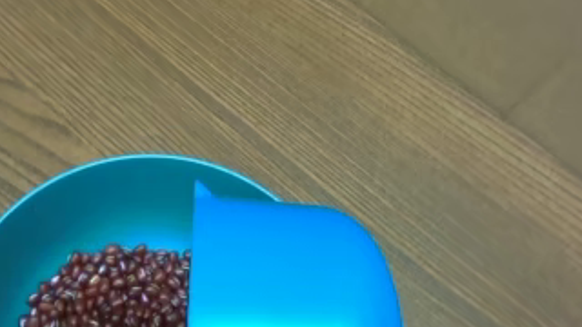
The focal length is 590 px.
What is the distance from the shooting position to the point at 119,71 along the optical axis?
41.0 cm

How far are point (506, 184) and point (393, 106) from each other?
10.0 centimetres

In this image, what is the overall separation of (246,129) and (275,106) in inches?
1.25

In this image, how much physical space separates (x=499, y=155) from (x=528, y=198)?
0.039m

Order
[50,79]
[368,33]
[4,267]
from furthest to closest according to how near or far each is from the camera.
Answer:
[368,33]
[50,79]
[4,267]

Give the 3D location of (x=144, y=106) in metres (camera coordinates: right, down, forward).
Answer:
(-0.102, -0.040, 0.402)

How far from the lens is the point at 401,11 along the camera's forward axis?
0.496m

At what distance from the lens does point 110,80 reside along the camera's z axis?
1.324ft

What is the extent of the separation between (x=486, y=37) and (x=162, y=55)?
0.242 meters

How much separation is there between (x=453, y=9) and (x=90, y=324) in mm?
354

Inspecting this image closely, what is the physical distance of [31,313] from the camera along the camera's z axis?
0.262 meters

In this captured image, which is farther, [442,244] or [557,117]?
[557,117]

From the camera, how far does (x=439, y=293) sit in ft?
1.307

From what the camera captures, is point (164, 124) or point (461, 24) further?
point (461, 24)

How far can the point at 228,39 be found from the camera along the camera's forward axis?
45.4 cm

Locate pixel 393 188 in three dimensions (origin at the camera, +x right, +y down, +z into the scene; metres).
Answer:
(0.071, 0.018, 0.430)

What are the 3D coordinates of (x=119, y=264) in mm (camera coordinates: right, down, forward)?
(-88, 52, 292)

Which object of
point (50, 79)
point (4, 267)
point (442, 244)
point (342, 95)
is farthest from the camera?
point (342, 95)

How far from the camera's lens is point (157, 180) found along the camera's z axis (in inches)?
10.94

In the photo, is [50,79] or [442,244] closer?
[50,79]

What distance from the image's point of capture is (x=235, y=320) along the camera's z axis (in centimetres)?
11.5

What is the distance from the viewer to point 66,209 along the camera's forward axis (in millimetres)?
263

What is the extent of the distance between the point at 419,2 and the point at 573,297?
0.242 metres
